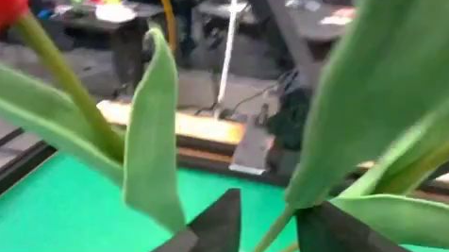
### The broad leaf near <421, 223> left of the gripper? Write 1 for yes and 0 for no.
0

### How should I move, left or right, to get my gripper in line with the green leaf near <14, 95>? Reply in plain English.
Confirmed: left.

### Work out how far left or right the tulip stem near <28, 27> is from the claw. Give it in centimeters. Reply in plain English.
5.1 cm to the left or so.

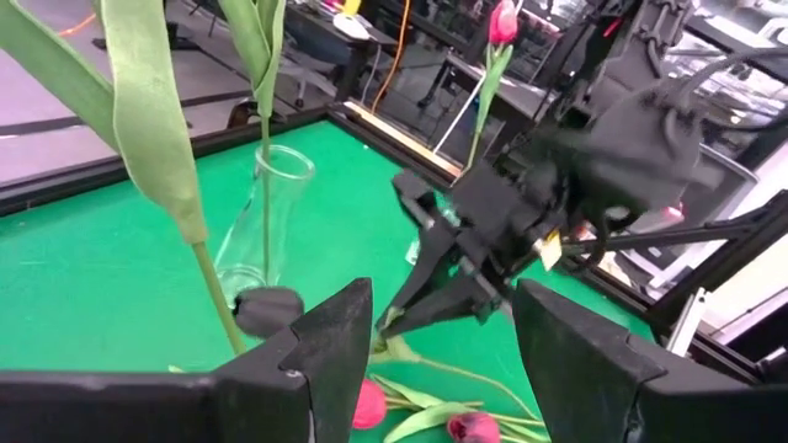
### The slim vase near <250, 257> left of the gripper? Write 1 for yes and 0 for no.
1

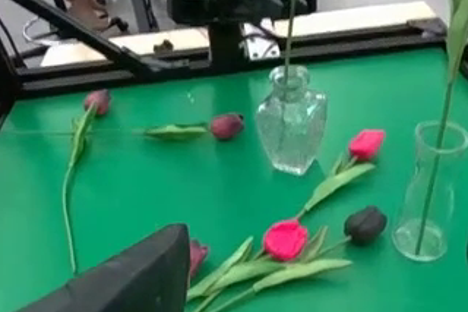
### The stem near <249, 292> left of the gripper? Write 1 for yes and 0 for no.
1

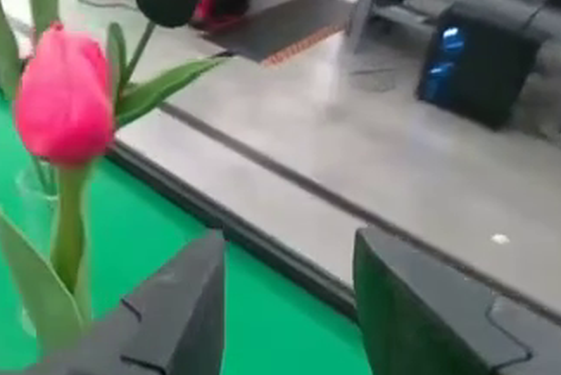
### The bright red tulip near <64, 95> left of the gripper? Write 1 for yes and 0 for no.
1

